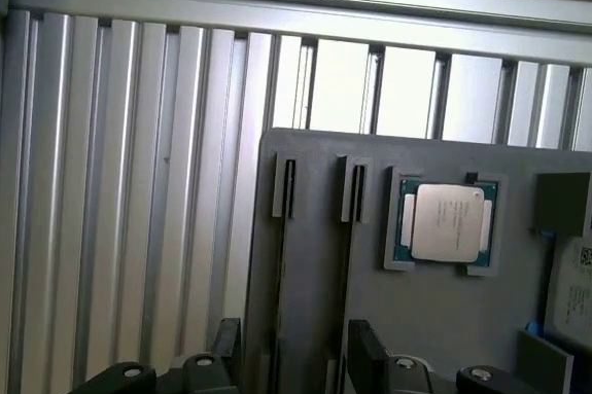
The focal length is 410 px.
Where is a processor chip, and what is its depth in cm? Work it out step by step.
Location: (449, 213)
Edges: (448, 184), (448, 261)
Size in the image = 261 − 184 = 77 px
Real size ≈ 4.3 cm
Depth = focal length × real size / size in the image = 410 × 4.3 / 77 = 22.9 cm
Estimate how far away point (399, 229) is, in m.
0.22
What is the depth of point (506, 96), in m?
0.24
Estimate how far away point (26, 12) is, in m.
0.23
